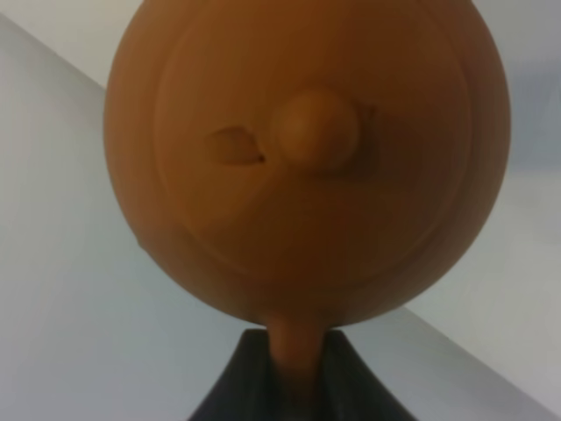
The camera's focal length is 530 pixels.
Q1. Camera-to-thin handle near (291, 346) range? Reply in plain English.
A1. Close to 98 mm.

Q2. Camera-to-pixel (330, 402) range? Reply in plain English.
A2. Close to 95 mm.

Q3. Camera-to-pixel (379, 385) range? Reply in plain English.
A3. Close to 94 mm.

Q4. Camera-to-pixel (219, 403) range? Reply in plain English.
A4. Close to 88 mm.

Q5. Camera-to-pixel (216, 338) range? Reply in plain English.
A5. Close to 323 mm.

